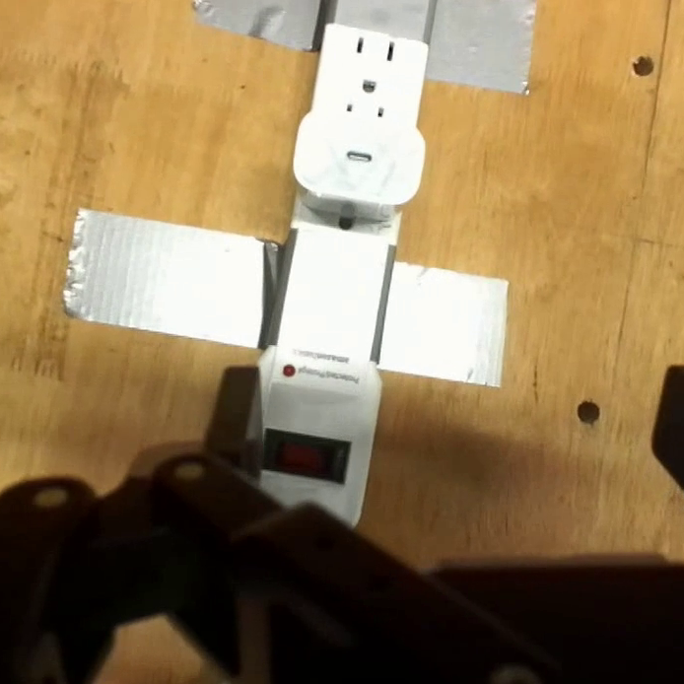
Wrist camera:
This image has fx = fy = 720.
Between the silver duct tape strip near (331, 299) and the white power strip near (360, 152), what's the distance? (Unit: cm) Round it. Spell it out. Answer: six centimetres
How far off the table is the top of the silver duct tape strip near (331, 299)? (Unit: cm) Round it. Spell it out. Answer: three centimetres
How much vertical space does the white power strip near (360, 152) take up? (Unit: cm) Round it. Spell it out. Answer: eight centimetres
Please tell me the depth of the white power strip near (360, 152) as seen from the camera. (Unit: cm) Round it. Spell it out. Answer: twenty-five centimetres
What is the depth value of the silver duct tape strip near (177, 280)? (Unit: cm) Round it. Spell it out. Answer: thirty-one centimetres
